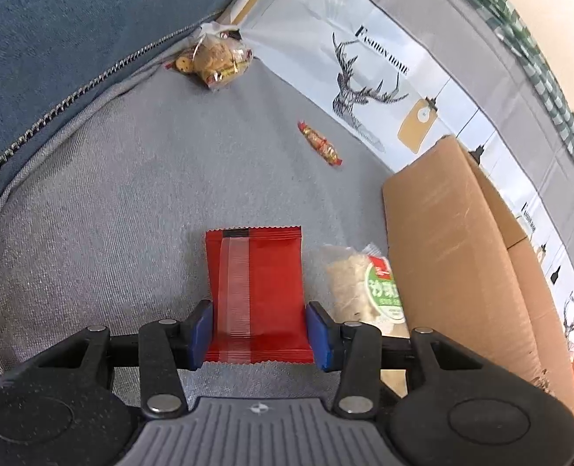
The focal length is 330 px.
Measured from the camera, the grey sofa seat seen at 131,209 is 7 inches away.
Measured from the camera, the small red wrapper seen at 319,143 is 15 inches away.
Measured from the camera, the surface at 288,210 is 11 inches away.
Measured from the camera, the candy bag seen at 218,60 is 11 inches away.
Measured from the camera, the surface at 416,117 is 24 inches away.
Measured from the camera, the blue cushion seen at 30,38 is 3 inches away.
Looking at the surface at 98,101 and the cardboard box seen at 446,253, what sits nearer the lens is the surface at 98,101.
